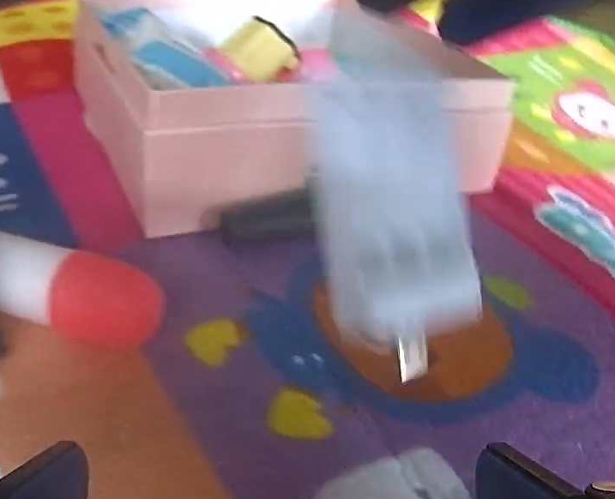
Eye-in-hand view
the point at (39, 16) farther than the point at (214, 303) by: 10.0 inches
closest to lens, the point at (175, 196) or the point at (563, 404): the point at (563, 404)
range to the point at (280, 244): 11.4 inches
